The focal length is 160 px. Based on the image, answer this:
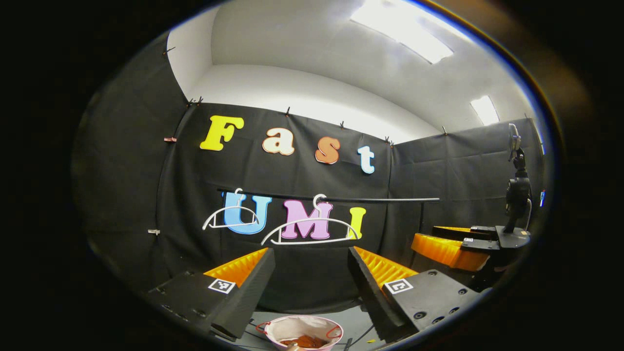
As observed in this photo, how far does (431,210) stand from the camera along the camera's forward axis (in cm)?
82.5

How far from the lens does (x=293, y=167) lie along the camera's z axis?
3.648 feet

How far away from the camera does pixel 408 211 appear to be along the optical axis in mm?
1107

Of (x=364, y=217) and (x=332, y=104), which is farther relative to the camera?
(x=332, y=104)

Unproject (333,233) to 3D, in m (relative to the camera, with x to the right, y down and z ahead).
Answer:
(0.162, 0.475, 1.103)

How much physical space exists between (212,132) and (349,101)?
1.765 meters

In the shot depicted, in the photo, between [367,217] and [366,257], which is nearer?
[366,257]

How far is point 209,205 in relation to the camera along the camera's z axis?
2.789 ft

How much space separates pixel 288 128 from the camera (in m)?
1.186

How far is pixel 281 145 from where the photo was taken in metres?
1.124

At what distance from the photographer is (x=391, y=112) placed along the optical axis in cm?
203.7

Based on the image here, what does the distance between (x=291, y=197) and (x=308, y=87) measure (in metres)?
1.900

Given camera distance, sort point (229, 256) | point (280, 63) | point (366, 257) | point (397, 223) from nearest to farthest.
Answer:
point (366, 257), point (229, 256), point (397, 223), point (280, 63)

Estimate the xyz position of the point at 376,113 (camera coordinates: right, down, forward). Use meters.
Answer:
(0.927, -1.057, 1.917)

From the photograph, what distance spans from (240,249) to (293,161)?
0.813 meters

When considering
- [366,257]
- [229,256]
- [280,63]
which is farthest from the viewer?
[280,63]

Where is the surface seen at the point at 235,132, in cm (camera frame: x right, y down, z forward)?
(-57.2, -39.1, 102.0)

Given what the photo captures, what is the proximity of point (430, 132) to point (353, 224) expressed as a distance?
8.865 feet

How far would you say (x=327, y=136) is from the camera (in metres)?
1.283

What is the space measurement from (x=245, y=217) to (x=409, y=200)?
36.34 inches

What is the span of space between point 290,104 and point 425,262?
6.931ft

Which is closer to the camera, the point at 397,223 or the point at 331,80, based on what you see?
the point at 397,223

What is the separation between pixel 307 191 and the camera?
1.101m
